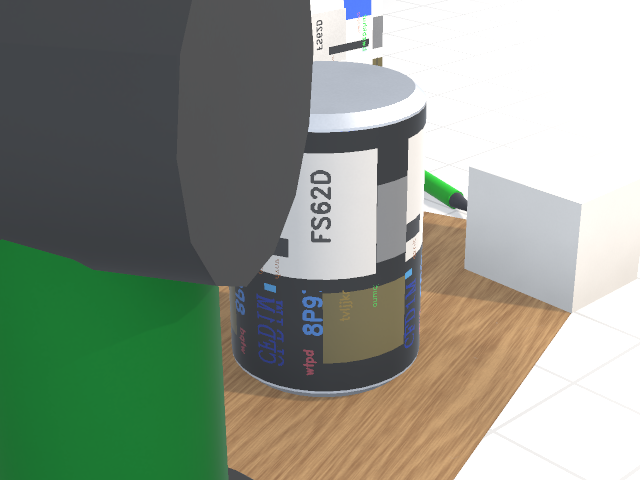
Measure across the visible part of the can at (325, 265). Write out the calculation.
Real span ≈ 12.6 cm
Edge pixels: (321, 396), (332, 61)
Apparent span = sqrt((332 - 321)^2 + (396 - 61)^2) = 335 px
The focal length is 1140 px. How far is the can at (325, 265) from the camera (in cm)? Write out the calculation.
Depth = focal length * real span / apparent span = 1140 * 12.6 / 335 = 42.9 cm
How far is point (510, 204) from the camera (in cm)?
49.2
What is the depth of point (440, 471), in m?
0.38
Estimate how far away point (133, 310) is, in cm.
23.2
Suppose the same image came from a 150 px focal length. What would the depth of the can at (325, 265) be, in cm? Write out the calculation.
Depth = focal length * real span / apparent span = 150 * 12.6 / 335 = 5.6 cm
